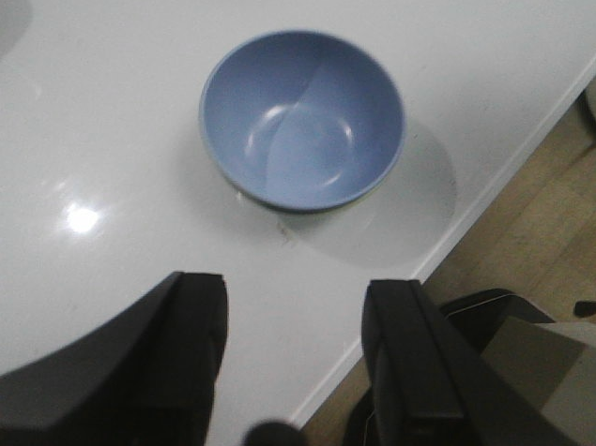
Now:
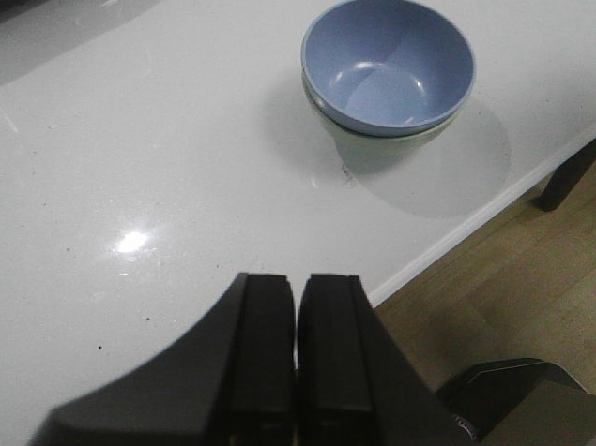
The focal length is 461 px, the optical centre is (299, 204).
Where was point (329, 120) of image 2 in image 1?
[250, 198]
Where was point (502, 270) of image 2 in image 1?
hidden
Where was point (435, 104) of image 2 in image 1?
[366, 138]
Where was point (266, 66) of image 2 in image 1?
[167, 108]
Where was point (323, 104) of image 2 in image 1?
[239, 184]
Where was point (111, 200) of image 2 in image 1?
[14, 317]
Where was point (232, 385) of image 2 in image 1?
on the gripper
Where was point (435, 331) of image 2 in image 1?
hidden
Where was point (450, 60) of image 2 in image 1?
[376, 89]
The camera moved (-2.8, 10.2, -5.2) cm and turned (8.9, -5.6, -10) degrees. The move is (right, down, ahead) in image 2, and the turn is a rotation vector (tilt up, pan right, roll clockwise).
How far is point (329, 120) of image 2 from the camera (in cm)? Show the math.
Match in image 1: (250, 198)
Lens distortion: small
Corrected for the turn = (250, 198) rotated by (-8.9, 5.6, 10) degrees = (290, 265)
Parallax in y = 265 - 120 = 145 px
Pixels from centre = 265 - 204 = 61 px
Depth = (focal length * move down - pixels from centre * move ahead) / parallax = (461 * 10.2 - 61 * (-5.2)) / 145 = (4702.2 - (-317.2)) / 145 = 5019.4 / 145 = 34.6 cm
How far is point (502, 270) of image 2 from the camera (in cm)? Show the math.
Match in image 1: hidden, so can't triangulate
Depth by eye ≈ 114.8 cm
